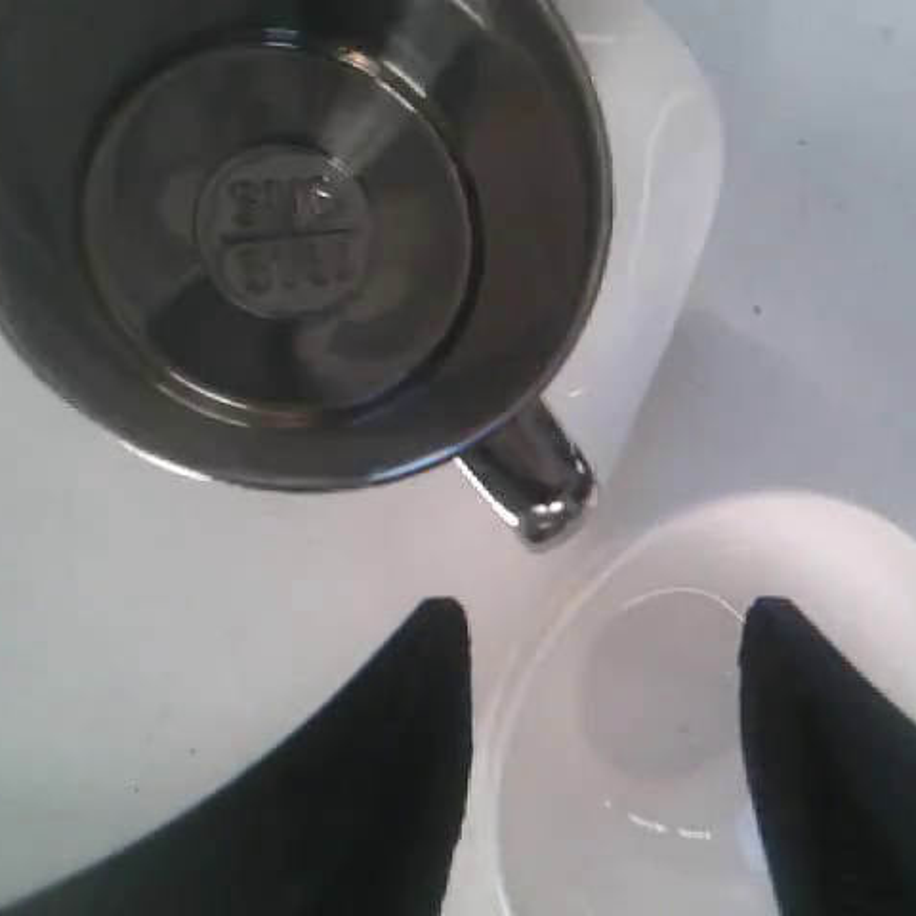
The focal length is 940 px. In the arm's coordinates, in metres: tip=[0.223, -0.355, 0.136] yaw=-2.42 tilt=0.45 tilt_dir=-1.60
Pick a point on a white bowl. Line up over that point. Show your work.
White bowl: pixel (659, 697)
Where the gripper would land: (462, 534)
Error right in the picture ≈ 0.052 m
Error up in the picture ≈ -0.044 m
Picture right, in the arm's axes = (cos(yaw), sin(yaw)) = (cos(-2.42), sin(-2.42)) = (-0.751, -0.661)
Picture up, in the arm's axes = (-sin(yaw), cos(yaw)) = (0.661, -0.751)
Move = error right * picture right + error up * picture up = 0.052 * (-0.751, -0.661) + (-0.044) * (0.661, -0.751) = (-0.068, -0.001) m
New position = tip + move = (0.223, -0.355) + (-0.068, -0.001) = (0.155, -0.356) m
Distance to move = sqrt((-0.068)^2 + (-0.001)^2) = 0.068 m
Already lined up (within 0.02 m)? 0.068 >= 0.02, so no
